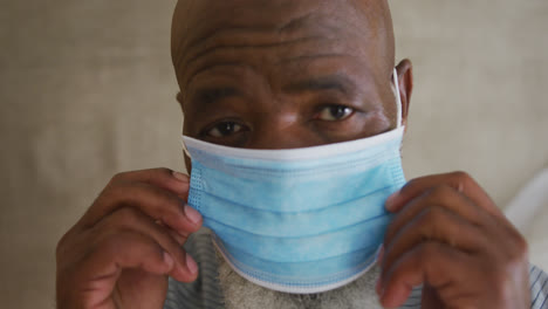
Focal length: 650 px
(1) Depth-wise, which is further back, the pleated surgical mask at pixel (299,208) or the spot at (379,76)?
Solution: spot at (379,76)
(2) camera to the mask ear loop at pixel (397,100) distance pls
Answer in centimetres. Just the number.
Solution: 54.6
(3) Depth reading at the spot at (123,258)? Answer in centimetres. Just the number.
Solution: 44.9
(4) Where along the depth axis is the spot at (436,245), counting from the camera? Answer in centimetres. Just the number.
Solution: 40.5
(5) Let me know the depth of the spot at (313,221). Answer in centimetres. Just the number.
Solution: 45.0
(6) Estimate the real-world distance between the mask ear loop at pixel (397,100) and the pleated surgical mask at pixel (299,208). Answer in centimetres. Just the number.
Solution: 15.4
